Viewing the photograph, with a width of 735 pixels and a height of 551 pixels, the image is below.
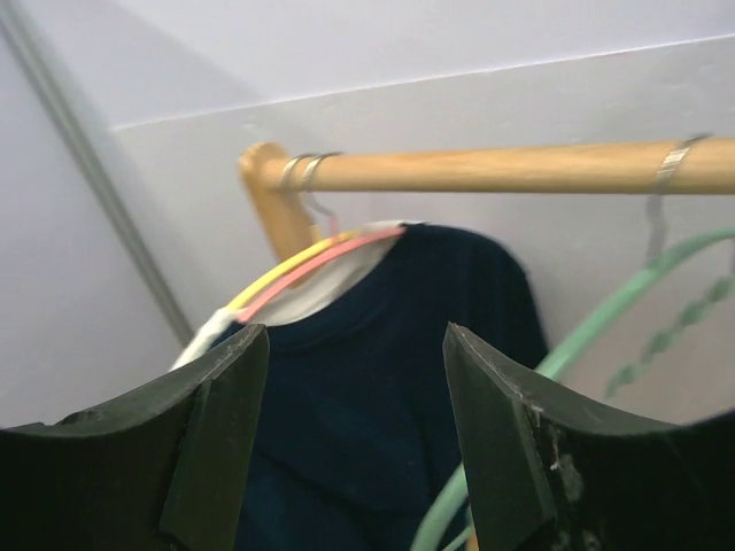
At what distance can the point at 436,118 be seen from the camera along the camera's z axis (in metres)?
0.509

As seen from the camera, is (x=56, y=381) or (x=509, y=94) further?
(x=56, y=381)

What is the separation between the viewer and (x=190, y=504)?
0.084 m

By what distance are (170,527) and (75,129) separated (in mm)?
878

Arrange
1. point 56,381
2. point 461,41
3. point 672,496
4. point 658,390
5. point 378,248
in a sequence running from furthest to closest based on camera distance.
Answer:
point 56,381, point 658,390, point 461,41, point 378,248, point 672,496

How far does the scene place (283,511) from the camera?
404 mm

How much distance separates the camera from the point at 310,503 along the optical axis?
430 mm

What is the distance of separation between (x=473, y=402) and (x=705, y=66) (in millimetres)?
436

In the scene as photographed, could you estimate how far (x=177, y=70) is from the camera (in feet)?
2.053

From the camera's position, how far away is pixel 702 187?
0.224m

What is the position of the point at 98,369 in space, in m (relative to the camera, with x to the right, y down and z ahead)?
(-0.487, 0.163, 0.827)

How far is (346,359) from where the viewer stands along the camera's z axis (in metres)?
0.420

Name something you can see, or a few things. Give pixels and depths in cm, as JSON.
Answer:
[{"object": "wooden rail", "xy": [494, 169], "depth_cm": 27.6}]

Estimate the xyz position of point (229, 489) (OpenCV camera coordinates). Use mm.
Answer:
(-32, 51, 109)

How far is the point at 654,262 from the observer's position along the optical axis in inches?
19.17

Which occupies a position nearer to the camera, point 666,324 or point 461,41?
point 461,41

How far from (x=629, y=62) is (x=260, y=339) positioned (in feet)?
1.436

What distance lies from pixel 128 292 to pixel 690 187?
2.945 ft
